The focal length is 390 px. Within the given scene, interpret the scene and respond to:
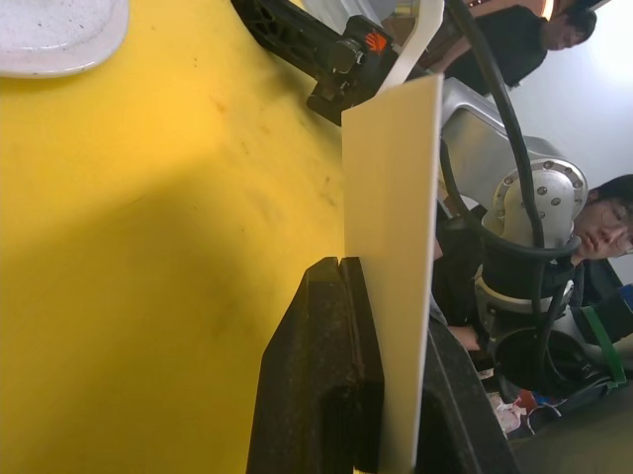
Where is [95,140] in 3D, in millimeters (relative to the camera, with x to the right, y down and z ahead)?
(-67, -28, 115)

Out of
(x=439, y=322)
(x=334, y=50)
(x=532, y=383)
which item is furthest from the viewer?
(x=532, y=383)

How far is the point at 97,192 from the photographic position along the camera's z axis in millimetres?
108

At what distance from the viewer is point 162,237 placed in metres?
0.119

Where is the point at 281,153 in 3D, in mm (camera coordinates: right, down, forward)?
(-20, -44, 213)

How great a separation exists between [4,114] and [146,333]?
6.6 cm

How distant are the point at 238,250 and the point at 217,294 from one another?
2.5 cm

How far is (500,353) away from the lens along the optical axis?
0.927 feet

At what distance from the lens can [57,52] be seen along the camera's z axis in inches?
4.08

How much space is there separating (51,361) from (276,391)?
54 millimetres

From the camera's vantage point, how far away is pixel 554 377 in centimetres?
27.3

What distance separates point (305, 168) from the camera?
9.07 inches

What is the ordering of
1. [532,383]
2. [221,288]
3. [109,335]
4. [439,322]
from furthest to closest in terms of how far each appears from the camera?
[532,383], [221,288], [109,335], [439,322]

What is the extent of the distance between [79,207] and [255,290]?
0.065 metres

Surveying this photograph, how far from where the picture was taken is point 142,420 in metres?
0.090

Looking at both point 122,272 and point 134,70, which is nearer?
point 122,272

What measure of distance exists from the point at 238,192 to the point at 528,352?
9.22 inches

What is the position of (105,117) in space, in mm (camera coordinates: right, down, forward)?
(-68, -37, 122)

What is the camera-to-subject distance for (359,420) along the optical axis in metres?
0.060

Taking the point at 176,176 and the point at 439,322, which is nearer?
the point at 439,322

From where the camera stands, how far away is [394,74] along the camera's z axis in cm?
22.0

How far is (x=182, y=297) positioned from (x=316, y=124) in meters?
0.193
